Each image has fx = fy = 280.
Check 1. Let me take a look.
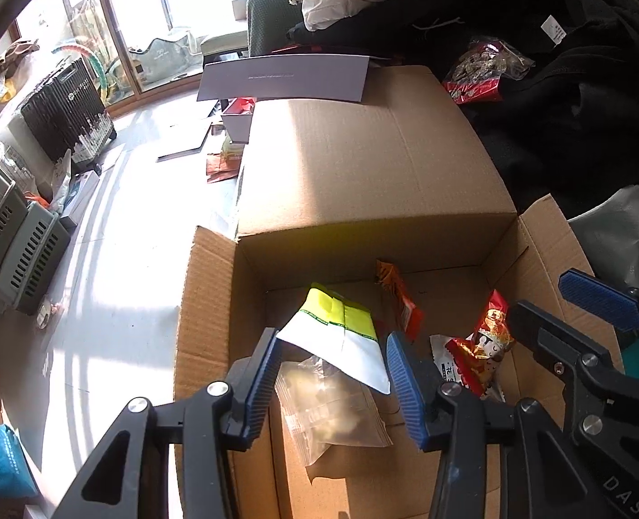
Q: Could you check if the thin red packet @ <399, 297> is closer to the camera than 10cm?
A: No.
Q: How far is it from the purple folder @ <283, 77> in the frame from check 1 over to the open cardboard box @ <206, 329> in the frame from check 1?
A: Close to 27.0cm.
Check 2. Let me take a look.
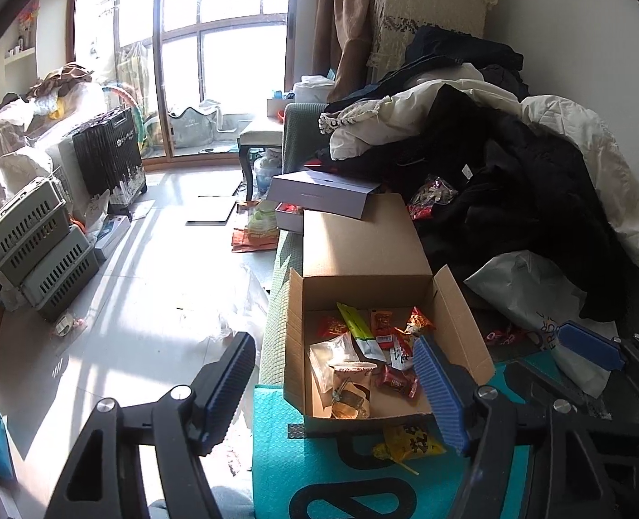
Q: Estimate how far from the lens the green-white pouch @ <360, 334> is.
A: I'd estimate 43.3cm.
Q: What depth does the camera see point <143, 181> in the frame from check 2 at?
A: 155.9cm.
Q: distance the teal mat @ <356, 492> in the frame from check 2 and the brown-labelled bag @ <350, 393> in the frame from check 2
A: It's about 14.9cm.
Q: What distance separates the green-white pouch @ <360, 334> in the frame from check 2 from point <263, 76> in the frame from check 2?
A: Roughly 266.2cm in a straight line.
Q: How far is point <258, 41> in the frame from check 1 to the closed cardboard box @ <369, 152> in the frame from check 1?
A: Best guess: 61.9cm.
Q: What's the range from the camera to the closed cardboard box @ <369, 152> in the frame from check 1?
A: I'd estimate 21.7cm.
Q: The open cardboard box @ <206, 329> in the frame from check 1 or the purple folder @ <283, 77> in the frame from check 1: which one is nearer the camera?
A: The open cardboard box is closest.
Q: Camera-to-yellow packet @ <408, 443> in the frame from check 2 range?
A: That's 29.8cm.
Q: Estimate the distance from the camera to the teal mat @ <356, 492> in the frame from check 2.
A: 27.1cm, roughly.
